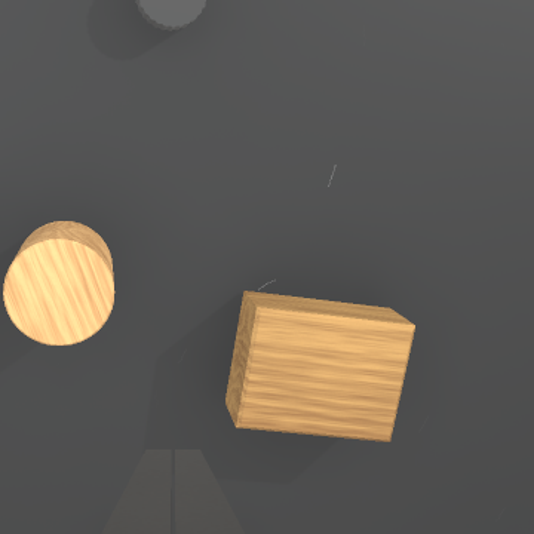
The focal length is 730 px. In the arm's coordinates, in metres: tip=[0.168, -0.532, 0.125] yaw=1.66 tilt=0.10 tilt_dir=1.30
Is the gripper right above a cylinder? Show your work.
Cylinder: pixel (60, 284)
Spot straight below the gripper: (136, 296)
Gap right in the picture ≈ -0.027 m
Gap up in the picture ≈ 0.015 m
Picture right, in the arm's axes = (cos(yaw), sin(yaw)) = (cos(1.66), sin(1.66)) = (-0.089, 0.996)
Picture up, in the arm's axes = (-sin(yaw), cos(yaw)) = (-0.996, -0.089)
Move = gap right * picture right + gap up * picture up = -0.027 * (-0.089, 0.996) + 0.015 * (-0.996, -0.089) = (-0.013, -0.028) m
Target = tip + move = (0.168, -0.532) + (-0.013, -0.028) = (0.155, -0.560) m
Length of the move = sqrt((-0.013)^2 + (-0.028)^2) = 0.031 m
Lined up (within 0.02 m)? 0.031 >= 0.02, so no
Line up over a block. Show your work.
Block: pixel (318, 367)
Spot straight below the gripper: (136, 296)
Gap right in the picture ≈ 0.064 m
Gap up in the picture ≈ -0.021 m
Picture right, in the arm's axes = (cos(yaw), sin(yaw)) = (cos(1.66), sin(1.66)) = (-0.089, 0.996)
Picture up, in the arm's axes = (-sin(yaw), cos(yaw)) = (-0.996, -0.089)
Move = gap right * picture right + gap up * picture up = 0.064 * (-0.089, 0.996) + (-0.021) * (-0.996, -0.089) = (0.015, 0.066) m
Target = tip + move = (0.168, -0.532) + (0.015, 0.066) = (0.183, -0.466) m
Length of the move = sqrt(0.015^2 + 0.066^2) = 0.068 m
Lined up already (within 0.02 m)? 0.068 >= 0.02, so no
